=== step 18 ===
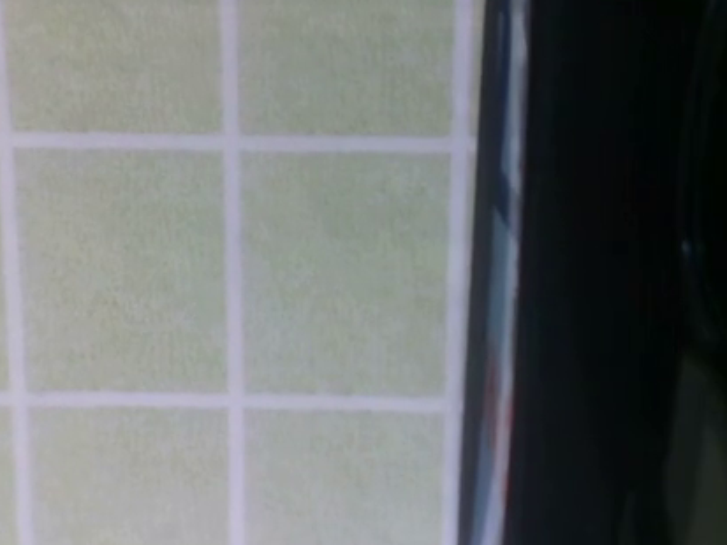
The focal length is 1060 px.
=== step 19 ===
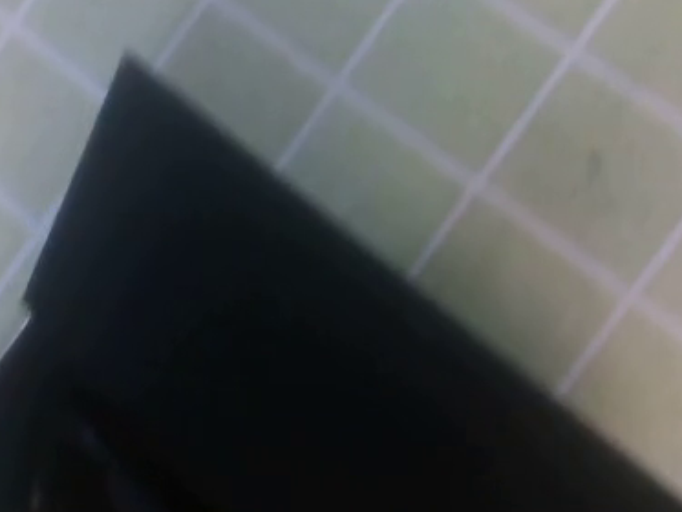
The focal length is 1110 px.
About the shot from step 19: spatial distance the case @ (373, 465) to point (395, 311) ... 32 millimetres.
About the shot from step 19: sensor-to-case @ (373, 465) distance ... 226 millimetres.
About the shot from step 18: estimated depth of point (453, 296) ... 194 millimetres.
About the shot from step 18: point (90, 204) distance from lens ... 191 millimetres.
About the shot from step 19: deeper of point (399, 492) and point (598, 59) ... Point (598, 59).
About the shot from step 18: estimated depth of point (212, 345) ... 196 millimetres.
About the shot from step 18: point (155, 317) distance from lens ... 195 millimetres.
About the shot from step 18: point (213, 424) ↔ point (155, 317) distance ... 23 millimetres.
